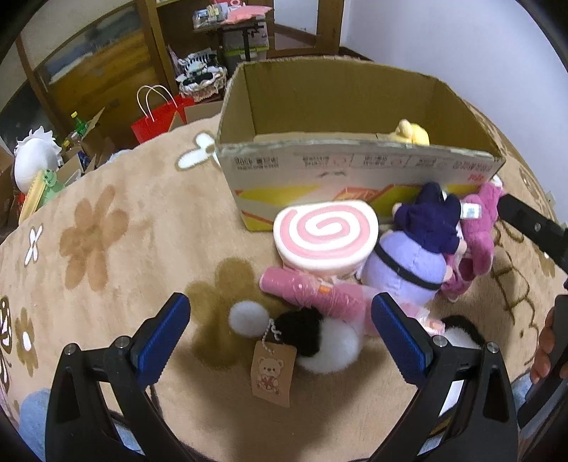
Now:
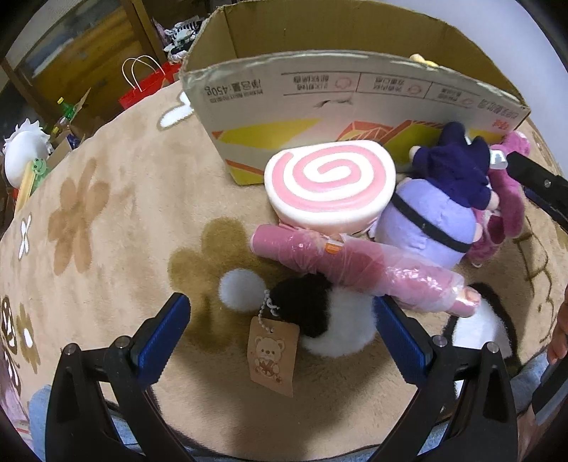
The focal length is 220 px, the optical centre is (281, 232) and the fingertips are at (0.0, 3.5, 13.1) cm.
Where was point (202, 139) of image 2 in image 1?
[217, 184]
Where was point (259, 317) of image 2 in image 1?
[263, 341]
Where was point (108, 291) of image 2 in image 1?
[122, 312]
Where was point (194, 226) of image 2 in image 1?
[208, 263]
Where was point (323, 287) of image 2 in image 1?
[317, 317]
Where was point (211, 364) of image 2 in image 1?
[217, 380]
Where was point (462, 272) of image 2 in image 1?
[437, 306]
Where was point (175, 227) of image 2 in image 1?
[191, 262]
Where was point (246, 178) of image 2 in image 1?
[256, 226]
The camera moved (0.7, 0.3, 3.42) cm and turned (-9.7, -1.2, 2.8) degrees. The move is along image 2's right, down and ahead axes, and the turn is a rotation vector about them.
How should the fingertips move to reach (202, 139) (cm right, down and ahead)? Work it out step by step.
Match in image 1: (217, 184)
Lens distortion: too large to triangulate
Estimated depth ≈ 19.5 cm
Right of the camera ≈ -7.8 cm
Down from the camera ≈ -9.2 cm
Offset = (right, down, depth) − fingertips = (-7.8, -9.2, 19.5) − (0.0, 3.5, 13.1) = (-7.8, -12.7, 6.4) cm
If I closed now, would that point be between the fingertips? no
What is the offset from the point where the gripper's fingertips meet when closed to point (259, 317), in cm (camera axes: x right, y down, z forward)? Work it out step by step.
Match in image 1: (263, 341)
Lens distortion: too large to triangulate
Estimated depth ≈ 13.7 cm
Right of the camera ≈ -1.4 cm
Down from the camera ≈ 5.6 cm
Offset = (right, down, depth) − fingertips = (-1.4, 5.6, 13.7) − (0.0, 3.5, 13.1) = (-1.4, 2.1, 0.6) cm
If I closed now, would that point be between the fingertips? no
